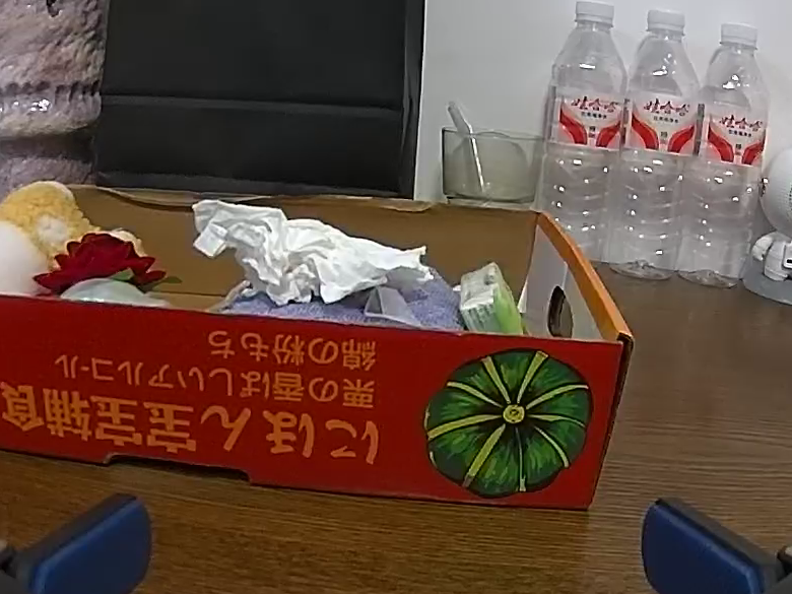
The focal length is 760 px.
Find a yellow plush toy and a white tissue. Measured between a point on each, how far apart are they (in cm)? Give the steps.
Yellow plush toy: pixel (38, 221), depth: about 36.3 cm
White tissue: pixel (291, 258), depth: about 32.1 cm
Gap in the image plane: about 14.6 cm
Depth gap = 36.3 - 32.1 = 4.2 cm
Total distance = sqrt(gap in the image plane^2 + depth gap^2) = sqrt(14.6^2 + 4.2^2) = 15.2 cm
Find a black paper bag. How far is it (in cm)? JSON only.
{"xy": [263, 61], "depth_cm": 54.7}
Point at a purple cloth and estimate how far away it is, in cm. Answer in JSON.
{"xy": [433, 300], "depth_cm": 34.5}
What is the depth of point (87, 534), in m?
0.108
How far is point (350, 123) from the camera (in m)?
0.547
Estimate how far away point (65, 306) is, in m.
0.256
